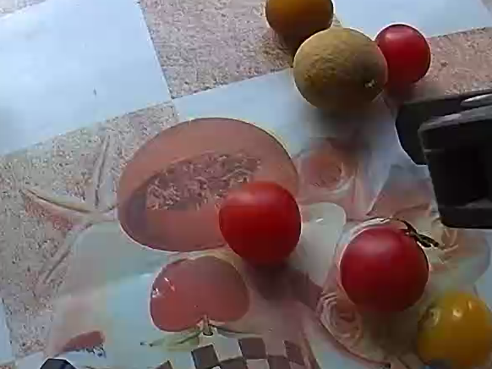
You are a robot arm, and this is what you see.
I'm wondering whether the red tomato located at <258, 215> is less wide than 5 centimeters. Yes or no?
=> Yes.
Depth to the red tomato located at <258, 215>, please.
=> Somewhere near 132 millimeters.
